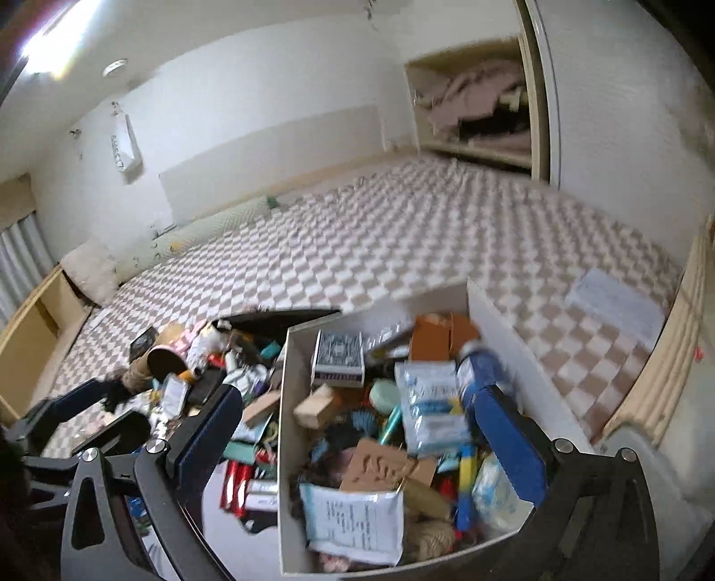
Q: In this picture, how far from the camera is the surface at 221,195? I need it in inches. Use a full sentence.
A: The distance from the camera to the surface at 221,195 is 44.2 in.
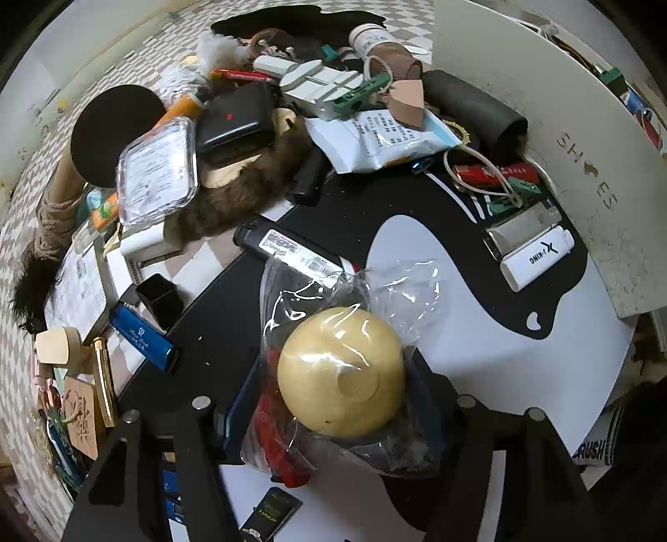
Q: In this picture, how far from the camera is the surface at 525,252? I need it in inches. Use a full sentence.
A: The distance from the camera to the surface at 525,252 is 5.4 in.
